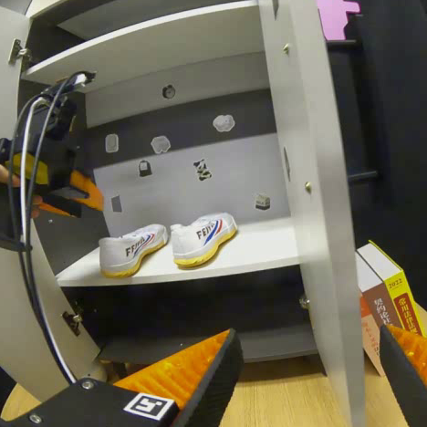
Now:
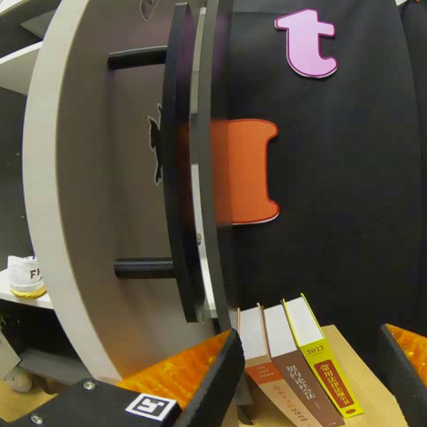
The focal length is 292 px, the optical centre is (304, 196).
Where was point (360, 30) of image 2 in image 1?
[382, 5]
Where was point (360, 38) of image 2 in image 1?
[383, 13]
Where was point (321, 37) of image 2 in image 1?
[349, 15]
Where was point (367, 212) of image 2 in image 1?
[411, 169]
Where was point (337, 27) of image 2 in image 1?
[361, 5]
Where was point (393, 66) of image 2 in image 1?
[417, 35]
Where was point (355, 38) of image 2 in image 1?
[379, 13]
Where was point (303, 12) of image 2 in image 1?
out of view
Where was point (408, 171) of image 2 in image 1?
out of view
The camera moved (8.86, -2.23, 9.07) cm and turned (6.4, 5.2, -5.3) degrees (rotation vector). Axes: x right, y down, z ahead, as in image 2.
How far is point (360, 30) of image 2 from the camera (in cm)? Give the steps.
Match in image 1: (382, 5)
Lens distortion: too large to triangulate
Depth ~ 98.0 cm
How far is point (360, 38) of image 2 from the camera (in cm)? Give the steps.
Match in image 1: (383, 13)
Lens distortion: too large to triangulate
Depth ~ 97.3 cm
